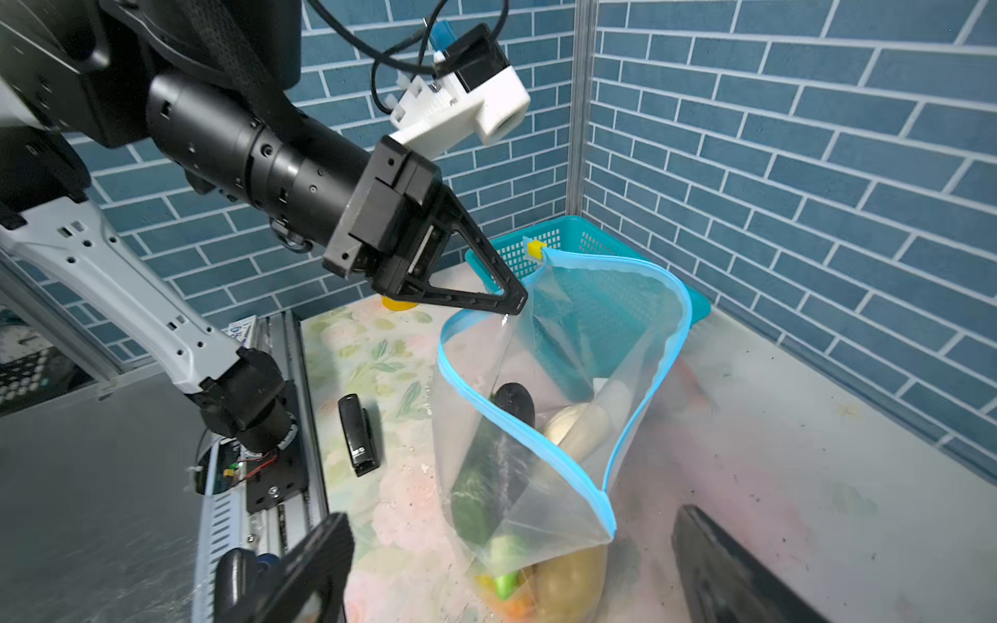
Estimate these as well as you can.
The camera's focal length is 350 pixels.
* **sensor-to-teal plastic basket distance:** 74.4 centimetres
